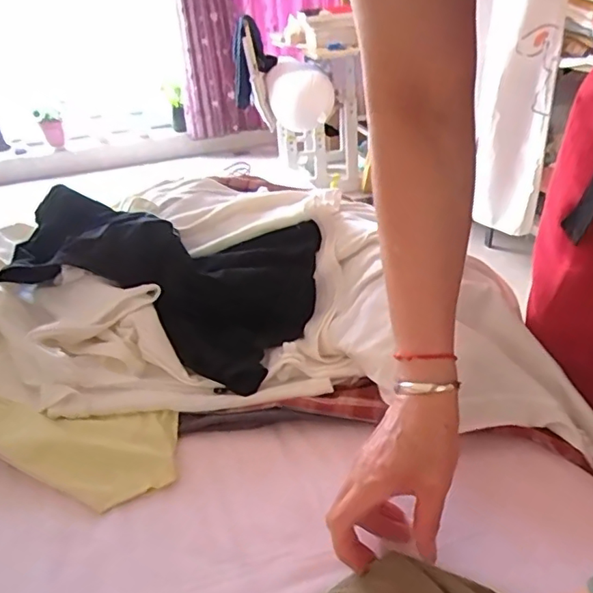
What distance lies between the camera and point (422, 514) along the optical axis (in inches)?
15.09

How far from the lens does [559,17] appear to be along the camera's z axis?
1.370 m

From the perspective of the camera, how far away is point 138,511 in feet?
1.529

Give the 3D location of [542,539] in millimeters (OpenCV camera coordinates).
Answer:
(196, 193, 412)

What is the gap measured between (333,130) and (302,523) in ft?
8.548

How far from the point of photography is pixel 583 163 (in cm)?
50.0

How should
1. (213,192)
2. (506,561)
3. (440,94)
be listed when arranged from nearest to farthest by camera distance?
(440,94) → (506,561) → (213,192)

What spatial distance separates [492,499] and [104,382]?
39.7 cm

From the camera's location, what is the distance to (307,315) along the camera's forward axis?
62.2cm

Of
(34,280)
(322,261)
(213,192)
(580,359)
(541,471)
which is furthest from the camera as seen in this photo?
(213,192)

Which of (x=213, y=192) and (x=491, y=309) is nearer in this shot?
(x=491, y=309)

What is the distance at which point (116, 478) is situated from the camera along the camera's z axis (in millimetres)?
492

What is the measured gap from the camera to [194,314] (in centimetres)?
61.8

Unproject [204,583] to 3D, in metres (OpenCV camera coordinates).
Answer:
(-0.072, 0.224, 0.407)

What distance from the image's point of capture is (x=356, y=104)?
90.96 inches

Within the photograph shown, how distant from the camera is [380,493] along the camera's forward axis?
1.227 ft

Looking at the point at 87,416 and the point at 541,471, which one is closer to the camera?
the point at 541,471

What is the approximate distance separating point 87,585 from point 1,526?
0.104 m

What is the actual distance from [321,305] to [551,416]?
0.865 feet

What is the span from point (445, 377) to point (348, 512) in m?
0.122

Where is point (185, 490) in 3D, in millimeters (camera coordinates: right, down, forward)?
(-101, 178, 484)

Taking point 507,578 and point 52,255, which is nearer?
point 507,578

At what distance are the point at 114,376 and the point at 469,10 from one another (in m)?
0.460
